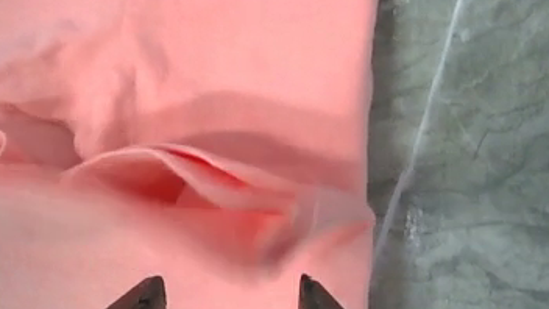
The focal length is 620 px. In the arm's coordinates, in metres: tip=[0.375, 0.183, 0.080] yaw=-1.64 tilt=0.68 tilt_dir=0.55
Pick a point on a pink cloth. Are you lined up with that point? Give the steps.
Pink cloth: at (105, 47)
Where the gripper would land if lowered straight down: (304, 228)
Gap right in the image ≈ -0.079 m
Gap up in the image ≈ 0.053 m
Image right, in the arm's axes = (cos(yaw), sin(yaw)) = (cos(-1.64), sin(-1.64)) = (-0.069, -0.998)
Image up, in the arm's axes = (-sin(yaw), cos(yaw)) = (0.998, -0.069)
Move = gap right × image right + gap up × image up = -0.079 × (-0.069, -0.998) + 0.053 × (0.998, -0.069) = (0.058, 0.075) m
New position = tip + move = (0.375, 0.183) + (0.058, 0.075) = (0.433, 0.258) m
Length of the move = √(0.058² + 0.075²) = 0.095 m
Lined up (within 0.02 m)? 0.095 ≥ 0.02, so no
